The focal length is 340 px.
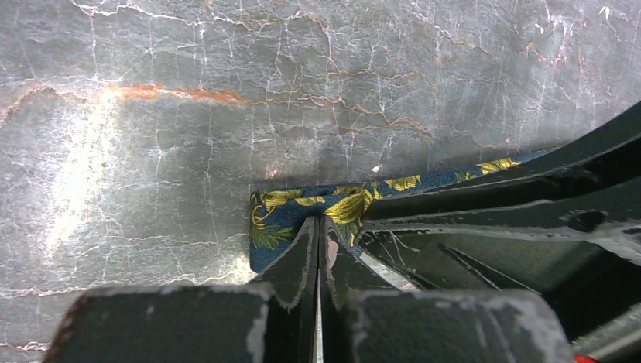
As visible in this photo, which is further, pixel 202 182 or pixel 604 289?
pixel 202 182

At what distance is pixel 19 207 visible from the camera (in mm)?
125

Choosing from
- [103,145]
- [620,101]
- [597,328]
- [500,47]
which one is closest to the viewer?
[597,328]

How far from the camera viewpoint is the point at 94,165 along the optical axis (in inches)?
5.21

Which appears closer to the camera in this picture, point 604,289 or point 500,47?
point 604,289

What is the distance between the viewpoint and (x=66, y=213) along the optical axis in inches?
5.17

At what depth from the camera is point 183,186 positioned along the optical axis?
0.147 metres

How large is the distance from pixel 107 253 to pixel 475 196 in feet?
0.501

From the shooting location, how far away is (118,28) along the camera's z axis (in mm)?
127

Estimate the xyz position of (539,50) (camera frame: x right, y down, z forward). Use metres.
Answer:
(0.148, -0.088, 0.222)

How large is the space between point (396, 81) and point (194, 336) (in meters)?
0.173

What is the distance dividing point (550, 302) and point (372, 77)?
0.127m

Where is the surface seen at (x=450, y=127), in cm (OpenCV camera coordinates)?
(7.9, -3.3, 20.2)

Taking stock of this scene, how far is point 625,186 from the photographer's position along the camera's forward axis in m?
0.095

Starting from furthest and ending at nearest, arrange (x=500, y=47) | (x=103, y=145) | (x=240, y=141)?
(x=500, y=47), (x=240, y=141), (x=103, y=145)

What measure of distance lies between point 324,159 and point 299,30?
0.062 metres

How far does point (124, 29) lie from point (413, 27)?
0.451 feet

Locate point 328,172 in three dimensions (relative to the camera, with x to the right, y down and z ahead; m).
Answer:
(0.004, -0.005, 0.175)

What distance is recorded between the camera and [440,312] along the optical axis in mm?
32

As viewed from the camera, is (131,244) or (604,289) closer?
(604,289)

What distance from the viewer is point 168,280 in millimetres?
152

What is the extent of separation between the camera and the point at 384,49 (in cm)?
17.5
